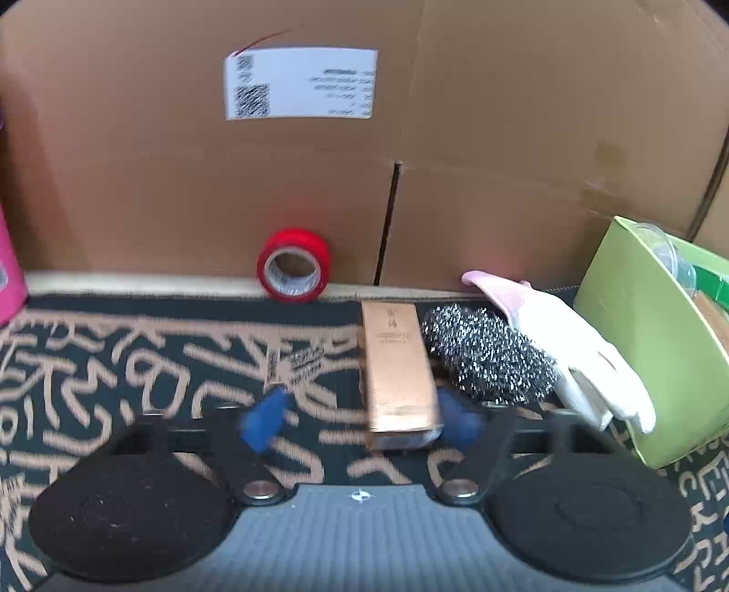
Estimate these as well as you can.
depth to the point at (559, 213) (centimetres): 21.2
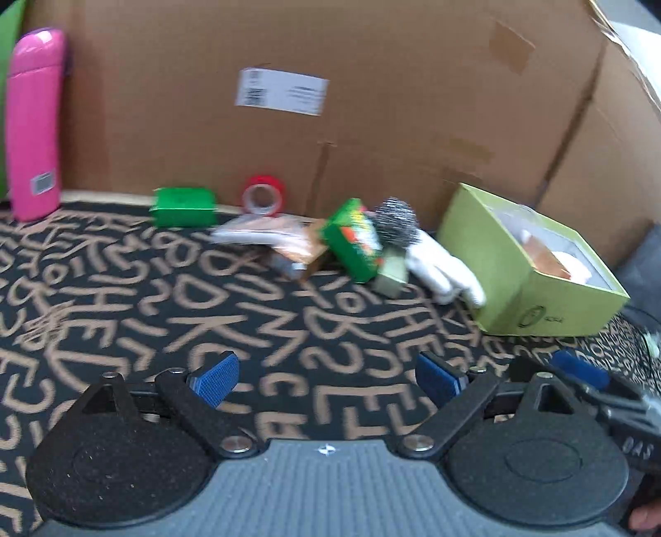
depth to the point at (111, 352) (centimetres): 15.4
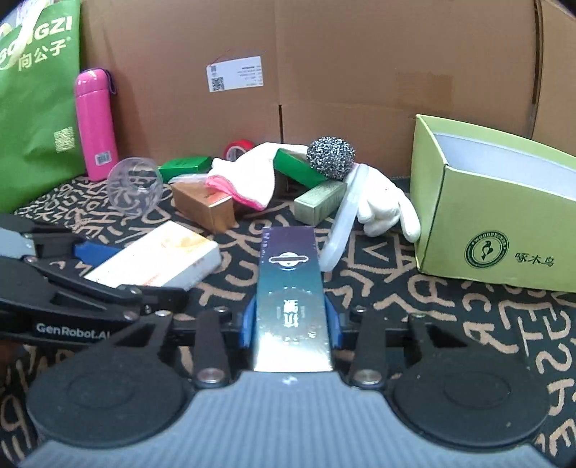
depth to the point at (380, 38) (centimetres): 21.9
